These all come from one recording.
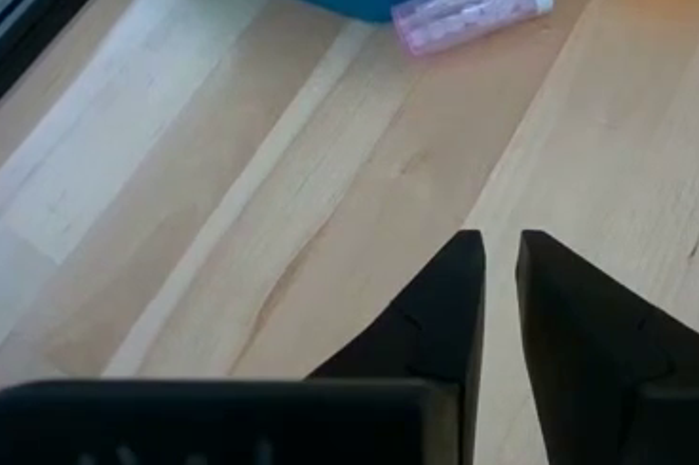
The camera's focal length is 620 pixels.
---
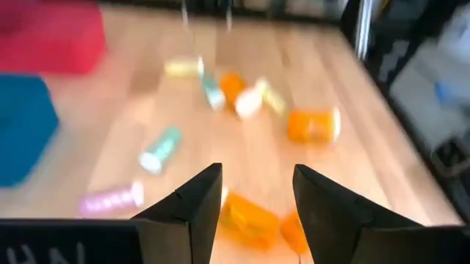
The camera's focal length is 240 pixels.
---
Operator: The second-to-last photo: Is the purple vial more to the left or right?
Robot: Right
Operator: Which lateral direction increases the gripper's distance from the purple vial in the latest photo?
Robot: Right
